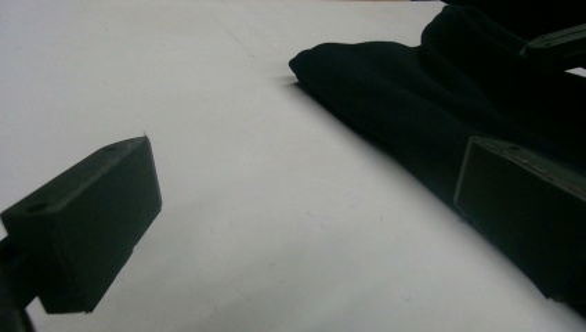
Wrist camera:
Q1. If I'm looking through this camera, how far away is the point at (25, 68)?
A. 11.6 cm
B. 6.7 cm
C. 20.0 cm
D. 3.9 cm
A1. C

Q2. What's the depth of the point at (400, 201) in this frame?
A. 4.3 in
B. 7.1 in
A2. B

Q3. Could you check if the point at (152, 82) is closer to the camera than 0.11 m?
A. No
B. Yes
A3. A

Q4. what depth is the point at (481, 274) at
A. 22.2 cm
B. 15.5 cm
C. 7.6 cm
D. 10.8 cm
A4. B

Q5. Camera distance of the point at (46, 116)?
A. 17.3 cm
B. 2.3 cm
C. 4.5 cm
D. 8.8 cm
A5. A

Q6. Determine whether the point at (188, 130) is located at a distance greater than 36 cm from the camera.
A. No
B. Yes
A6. A

